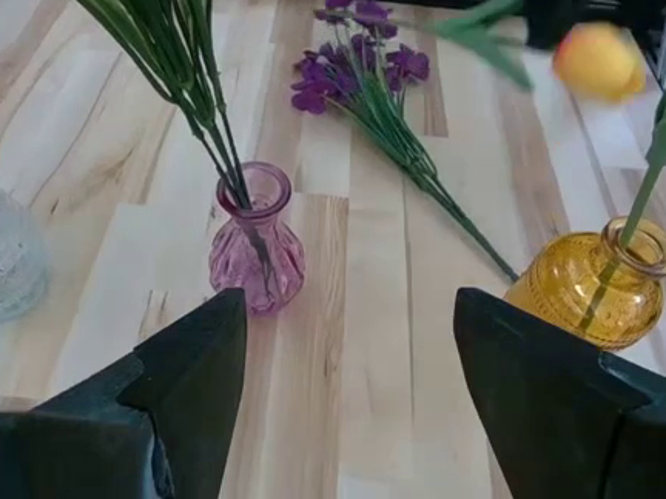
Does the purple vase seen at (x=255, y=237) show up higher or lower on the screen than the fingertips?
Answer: higher
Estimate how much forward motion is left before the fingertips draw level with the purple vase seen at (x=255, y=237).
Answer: approximately 155 mm
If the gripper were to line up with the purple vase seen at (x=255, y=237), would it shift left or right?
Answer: left
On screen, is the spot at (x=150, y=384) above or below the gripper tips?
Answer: below
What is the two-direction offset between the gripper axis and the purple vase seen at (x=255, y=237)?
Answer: left 38 mm; down 43 mm
